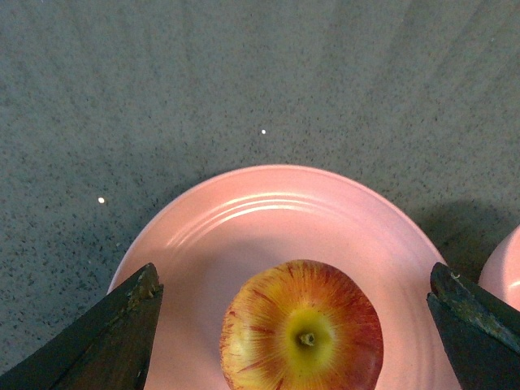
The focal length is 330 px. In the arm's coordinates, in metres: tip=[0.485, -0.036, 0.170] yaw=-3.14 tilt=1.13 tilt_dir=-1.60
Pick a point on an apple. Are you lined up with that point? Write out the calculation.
Apple: pixel (302, 327)
Going straight down, the gripper lands at: (272, 304)
Error right in the image ≈ 0.012 m
Error up in the image ≈ -0.009 m
Image right, in the arm's axes = (cos(yaw), sin(yaw)) = (cos(-3.14), sin(-3.14)) = (-1.000, -0.002)
Image up, in the arm's axes = (-sin(yaw), cos(yaw)) = (0.002, -1.000)
Move = error right × image right + error up × image up = 0.012 × (-1.000, -0.002) + (-0.009) × (0.002, -1.000) = (-0.012, 0.009) m
Target = tip + move = (0.485, -0.036) + (-0.012, 0.009) = (0.473, -0.027) m
Distance to move = √((-0.012)² + 0.009²) = 0.015 m
Lined up (within 0.02 m)? 0.015 < 0.02, so yes
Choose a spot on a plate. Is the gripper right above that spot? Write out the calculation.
Plate: pixel (253, 218)
Going straight down, the gripper lands at: (272, 304)
Error right in the image ≈ -0.006 m
Error up in the image ≈ 0.072 m
Image right, in the arm's axes = (cos(yaw), sin(yaw)) = (cos(-3.14), sin(-3.14)) = (-1.000, -0.002)
Image up, in the arm's axes = (-sin(yaw), cos(yaw)) = (0.002, -1.000)
Move = error right × image right + error up × image up = -0.006 × (-1.000, -0.002) + 0.072 × (0.002, -1.000) = (0.006, -0.072) m
Target = tip + move = (0.485, -0.036) + (0.006, -0.072) = (0.491, -0.108) m
Distance to move = √(0.006² + (-0.072)²) = 0.072 m
Lined up (within 0.02 m)? 0.072 ≥ 0.02, so no
